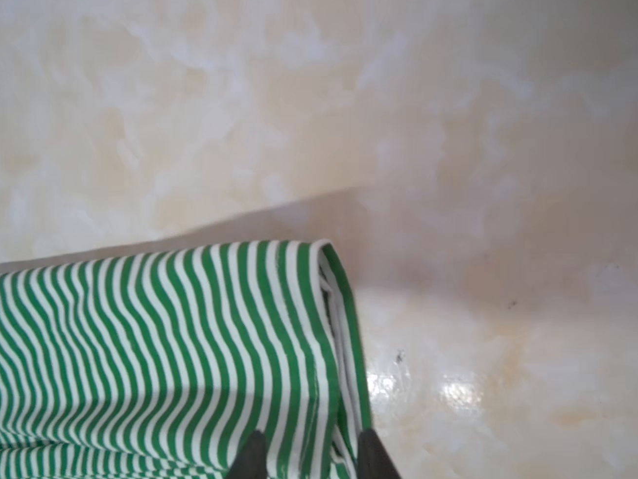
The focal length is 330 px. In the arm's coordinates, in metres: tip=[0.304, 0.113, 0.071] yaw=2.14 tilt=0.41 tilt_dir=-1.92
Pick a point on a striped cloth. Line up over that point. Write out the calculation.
Striped cloth: at (55, 400)
Going straight down, the gripper lands at: (332, 373)
Error right in the picture ≈ -0.164 m
Error up in the picture ≈ -0.039 m
Picture right, in the arm's axes = (cos(yaw), sin(yaw)) = (cos(2.14), sin(2.14)) = (-0.539, 0.842)
Picture up, in the arm's axes = (-sin(yaw), cos(yaw)) = (-0.842, -0.539)
Move = error right × picture right + error up × picture up = -0.164 × (-0.539, 0.842) + (-0.039) × (-0.842, -0.539) = (0.121, -0.117) m
New position = tip + move = (0.304, 0.113) + (0.121, -0.117) = (0.425, -0.004) m
Distance to move = √(0.121² + (-0.117)²) = 0.168 m
Lined up to begin with (within 0.02 m)? 0.168 ≥ 0.02, so no
